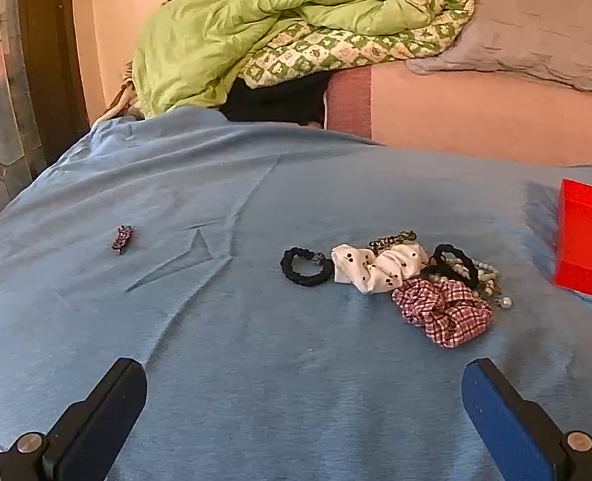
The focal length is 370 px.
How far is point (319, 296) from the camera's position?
34.5 cm

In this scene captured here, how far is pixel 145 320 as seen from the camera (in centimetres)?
31.1

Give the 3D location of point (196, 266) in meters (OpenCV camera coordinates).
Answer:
(-0.105, 0.027, 0.381)

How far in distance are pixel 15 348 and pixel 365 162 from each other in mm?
596

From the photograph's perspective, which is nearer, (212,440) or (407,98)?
(212,440)

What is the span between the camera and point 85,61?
1045 millimetres

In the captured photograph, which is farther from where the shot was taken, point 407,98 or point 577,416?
point 407,98

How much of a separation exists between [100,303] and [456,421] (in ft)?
1.09

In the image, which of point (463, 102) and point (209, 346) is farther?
point (463, 102)

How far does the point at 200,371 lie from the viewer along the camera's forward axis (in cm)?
26.8

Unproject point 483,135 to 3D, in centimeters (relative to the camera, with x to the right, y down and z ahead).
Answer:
(40.8, -23.3, 72.1)

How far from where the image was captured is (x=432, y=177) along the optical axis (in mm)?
588

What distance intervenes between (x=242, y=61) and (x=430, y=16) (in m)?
0.44

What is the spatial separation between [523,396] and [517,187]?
0.45 m

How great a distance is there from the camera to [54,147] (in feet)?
3.37

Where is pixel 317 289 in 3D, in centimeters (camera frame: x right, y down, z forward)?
(2.0, 4.7, 35.3)

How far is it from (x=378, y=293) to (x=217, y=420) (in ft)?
0.63

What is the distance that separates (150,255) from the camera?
0.40 meters

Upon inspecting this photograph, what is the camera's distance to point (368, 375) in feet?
0.86

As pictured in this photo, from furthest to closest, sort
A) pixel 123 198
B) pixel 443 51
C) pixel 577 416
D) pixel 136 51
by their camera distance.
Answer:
pixel 136 51, pixel 443 51, pixel 123 198, pixel 577 416

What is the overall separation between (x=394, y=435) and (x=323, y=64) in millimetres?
739

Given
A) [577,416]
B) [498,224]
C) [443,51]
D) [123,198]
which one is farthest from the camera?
[443,51]

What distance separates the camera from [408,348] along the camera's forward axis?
0.925 ft
